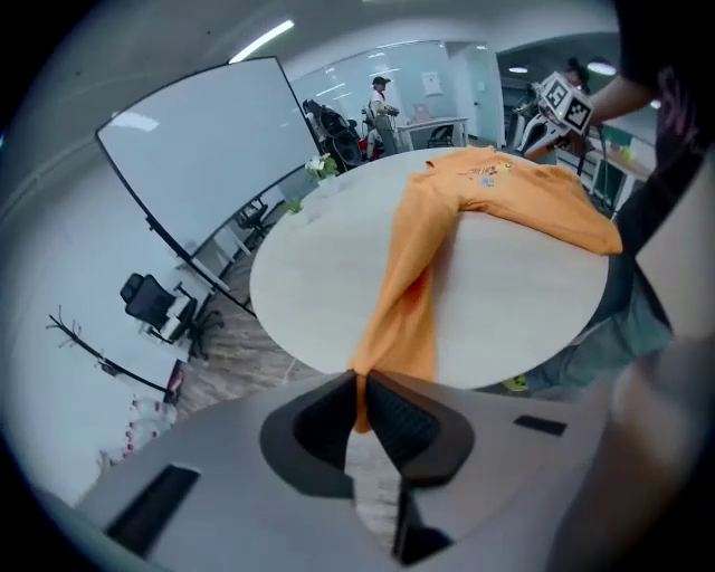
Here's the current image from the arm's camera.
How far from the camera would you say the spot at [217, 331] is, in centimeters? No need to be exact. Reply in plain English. From the viewpoint of this photo, the spot at [217, 331] is 159 centimeters away.
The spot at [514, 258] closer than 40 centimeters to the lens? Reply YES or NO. YES.
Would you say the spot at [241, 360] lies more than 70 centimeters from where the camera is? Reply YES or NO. YES.
